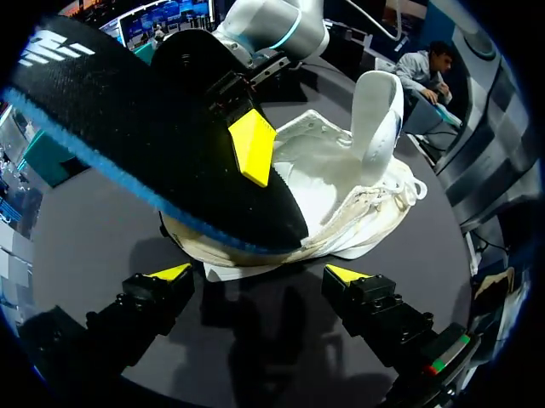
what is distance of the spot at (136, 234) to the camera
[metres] 0.18 m
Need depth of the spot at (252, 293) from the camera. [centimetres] 17 cm
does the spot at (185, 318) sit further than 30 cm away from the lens No
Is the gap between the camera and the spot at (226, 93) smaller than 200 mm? Yes
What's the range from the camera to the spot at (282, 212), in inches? 4 in
